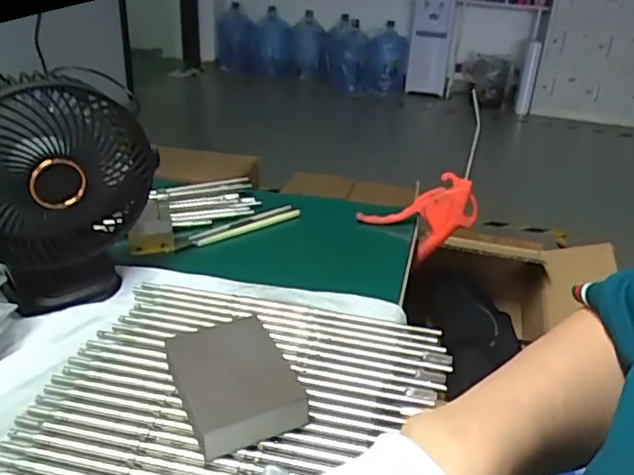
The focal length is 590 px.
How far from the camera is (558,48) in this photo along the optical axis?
249.3cm

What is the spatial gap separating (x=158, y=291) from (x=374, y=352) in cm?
20.4

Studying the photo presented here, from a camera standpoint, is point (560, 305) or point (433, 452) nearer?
point (433, 452)

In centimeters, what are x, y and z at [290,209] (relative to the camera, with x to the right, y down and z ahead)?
(-3.0, -3.2, 66.9)

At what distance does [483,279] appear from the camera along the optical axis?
0.881 meters

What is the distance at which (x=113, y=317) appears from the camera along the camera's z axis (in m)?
0.496

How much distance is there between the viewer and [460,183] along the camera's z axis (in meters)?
0.598

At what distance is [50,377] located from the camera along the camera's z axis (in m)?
0.429

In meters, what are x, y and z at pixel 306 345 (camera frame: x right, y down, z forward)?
(-0.008, 0.083, 0.454)

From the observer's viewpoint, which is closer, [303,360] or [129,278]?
[303,360]

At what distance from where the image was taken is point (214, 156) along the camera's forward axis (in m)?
1.705

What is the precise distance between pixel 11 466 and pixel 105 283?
0.664ft

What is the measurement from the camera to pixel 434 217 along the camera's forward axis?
62.2 cm

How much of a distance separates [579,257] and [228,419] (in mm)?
593

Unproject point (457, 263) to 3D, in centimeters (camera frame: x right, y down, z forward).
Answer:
(20.0, 3.7, 82.6)

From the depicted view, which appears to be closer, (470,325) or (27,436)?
(27,436)

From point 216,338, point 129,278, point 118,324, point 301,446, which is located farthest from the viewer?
point 129,278

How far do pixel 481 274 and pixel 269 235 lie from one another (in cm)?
37.2

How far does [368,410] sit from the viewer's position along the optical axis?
0.395 metres

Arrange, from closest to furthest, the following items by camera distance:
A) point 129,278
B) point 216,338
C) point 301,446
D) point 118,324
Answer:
point 301,446
point 216,338
point 118,324
point 129,278

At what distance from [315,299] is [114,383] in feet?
0.566

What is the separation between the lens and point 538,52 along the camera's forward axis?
2388 millimetres

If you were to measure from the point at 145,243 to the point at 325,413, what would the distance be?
0.296m
